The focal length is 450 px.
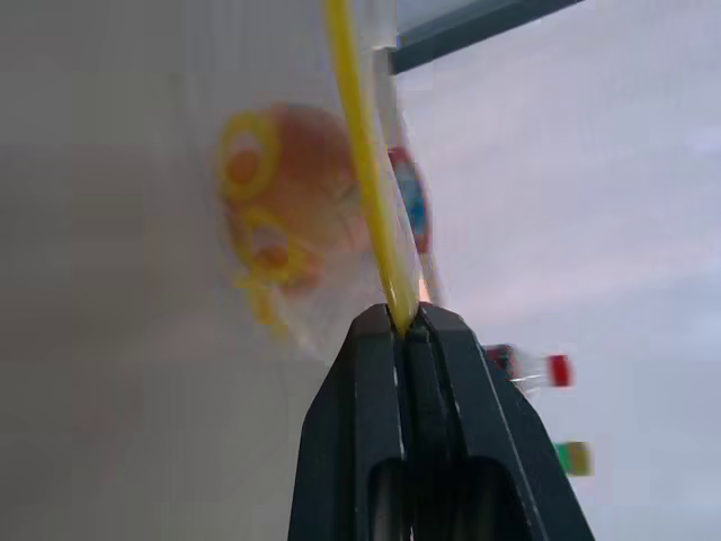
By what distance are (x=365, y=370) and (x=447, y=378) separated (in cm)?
1.2

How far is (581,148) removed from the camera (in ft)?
2.25

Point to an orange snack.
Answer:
[296,204]

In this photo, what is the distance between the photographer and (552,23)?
0.71 meters

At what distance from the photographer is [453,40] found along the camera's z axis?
0.77 metres

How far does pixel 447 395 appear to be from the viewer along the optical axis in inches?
2.56

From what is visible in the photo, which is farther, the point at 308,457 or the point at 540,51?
the point at 540,51

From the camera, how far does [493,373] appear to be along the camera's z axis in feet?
0.22

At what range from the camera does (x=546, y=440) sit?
6.2 centimetres

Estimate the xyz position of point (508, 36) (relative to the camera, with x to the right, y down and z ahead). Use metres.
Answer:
(0.256, -0.387, 0.732)

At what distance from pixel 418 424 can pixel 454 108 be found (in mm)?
783

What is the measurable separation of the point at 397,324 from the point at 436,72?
797mm

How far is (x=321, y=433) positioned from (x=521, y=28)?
32.72 inches

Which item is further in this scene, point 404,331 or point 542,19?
point 542,19

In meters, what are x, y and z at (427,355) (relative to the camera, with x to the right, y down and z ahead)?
(0.012, 0.014, 0.071)

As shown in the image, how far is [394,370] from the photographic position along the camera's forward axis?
6.8 centimetres

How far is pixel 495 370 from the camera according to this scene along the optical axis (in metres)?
0.07
